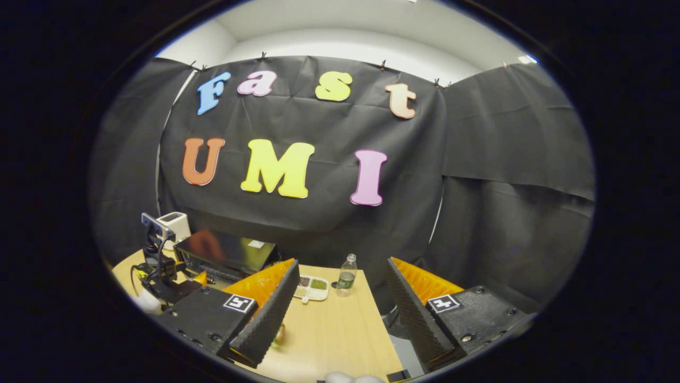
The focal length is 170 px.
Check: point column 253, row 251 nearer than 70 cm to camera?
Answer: Yes
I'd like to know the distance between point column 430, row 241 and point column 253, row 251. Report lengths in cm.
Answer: 87.7 cm
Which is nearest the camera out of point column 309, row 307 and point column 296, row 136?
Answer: Point column 309, row 307
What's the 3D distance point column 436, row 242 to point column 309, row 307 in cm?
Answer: 71.6 cm
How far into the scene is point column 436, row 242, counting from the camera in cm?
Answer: 78.4 cm
